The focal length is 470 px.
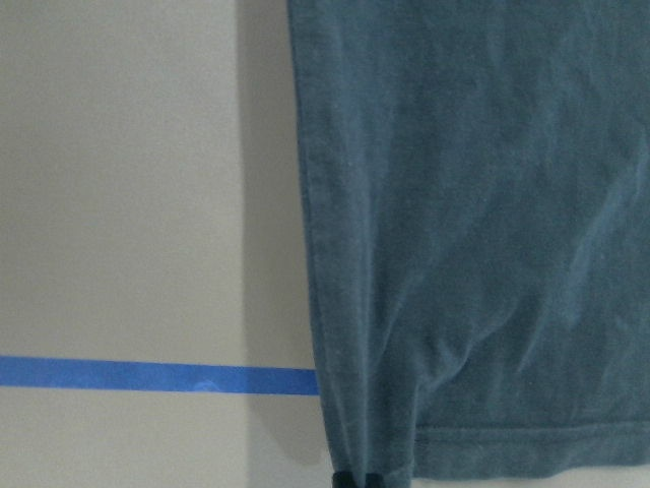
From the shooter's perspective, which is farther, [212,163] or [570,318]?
[570,318]

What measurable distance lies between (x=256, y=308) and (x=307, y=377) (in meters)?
0.033

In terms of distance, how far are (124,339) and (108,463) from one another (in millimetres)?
43

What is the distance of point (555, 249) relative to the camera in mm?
203

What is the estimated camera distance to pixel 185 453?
0.547 feet

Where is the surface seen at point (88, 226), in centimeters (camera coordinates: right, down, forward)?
(-7.7, -0.7, 15.4)

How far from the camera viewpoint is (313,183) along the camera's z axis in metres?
0.165

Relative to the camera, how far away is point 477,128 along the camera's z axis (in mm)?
194

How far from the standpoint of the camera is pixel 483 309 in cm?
19.3

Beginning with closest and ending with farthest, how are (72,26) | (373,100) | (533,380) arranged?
1. (72,26)
2. (373,100)
3. (533,380)

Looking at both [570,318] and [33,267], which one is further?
[570,318]

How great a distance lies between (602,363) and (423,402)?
95 mm

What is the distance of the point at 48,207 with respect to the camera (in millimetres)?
151

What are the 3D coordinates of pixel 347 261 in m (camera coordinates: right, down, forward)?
(0.008, 0.005, 0.165)

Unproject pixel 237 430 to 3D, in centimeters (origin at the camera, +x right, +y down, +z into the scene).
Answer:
(-3.2, 6.6, 17.1)

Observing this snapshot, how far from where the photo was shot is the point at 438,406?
18.8cm

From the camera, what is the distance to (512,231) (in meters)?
0.199

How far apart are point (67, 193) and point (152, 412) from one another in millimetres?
78

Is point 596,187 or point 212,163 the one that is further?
point 596,187

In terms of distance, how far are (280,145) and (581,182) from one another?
0.135m

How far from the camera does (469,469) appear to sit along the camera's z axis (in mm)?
194

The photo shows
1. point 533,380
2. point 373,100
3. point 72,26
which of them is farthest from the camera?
point 533,380

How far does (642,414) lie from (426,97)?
7.12 inches
